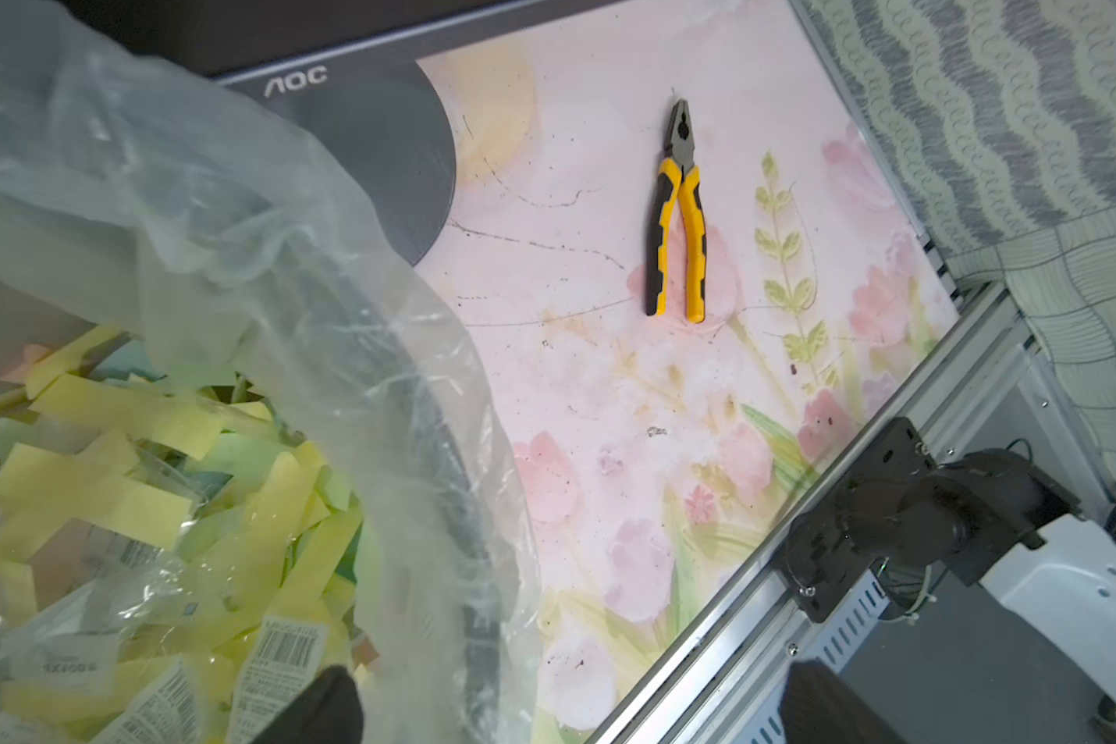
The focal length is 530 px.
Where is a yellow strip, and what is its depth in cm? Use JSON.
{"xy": [164, 419], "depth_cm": 22.1}
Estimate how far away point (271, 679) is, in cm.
19.4
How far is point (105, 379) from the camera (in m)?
0.234
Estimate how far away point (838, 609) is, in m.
0.473
